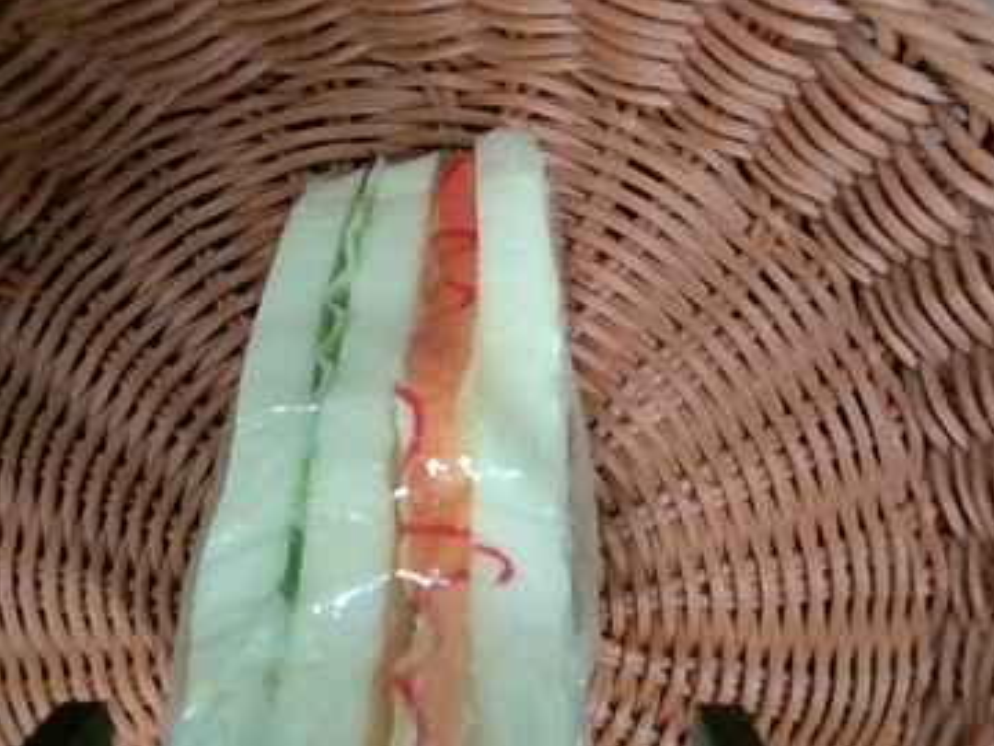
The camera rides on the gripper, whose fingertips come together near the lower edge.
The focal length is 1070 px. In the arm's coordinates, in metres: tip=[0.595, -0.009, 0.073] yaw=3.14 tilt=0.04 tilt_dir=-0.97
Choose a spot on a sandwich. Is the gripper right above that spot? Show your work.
Sandwich: pixel (387, 620)
Going straight down, the gripper lands at: (411, 727)
Offset right in the picture: about 0.000 m
Offset up in the picture: about 0.026 m
Picture right, in the arm's axes = (cos(yaw), sin(yaw)) = (cos(3.14), sin(3.14)) = (-1.000, 0.002)
Picture up, in the arm's axes = (-sin(yaw), cos(yaw)) = (-0.002, -1.000)
Move = offset right * picture right + offset up * picture up = 0.000 * (-1.000, 0.002) + 0.026 * (-0.002, -1.000) = (0.000, -0.026) m
Target = tip + move = (0.595, -0.009) + (0.000, -0.026) = (0.595, -0.035) m
Distance to move = sqrt(0.000^2 + (-0.026)^2) = 0.026 m
Lined up (within 0.02 m)? 0.026 >= 0.02, so no
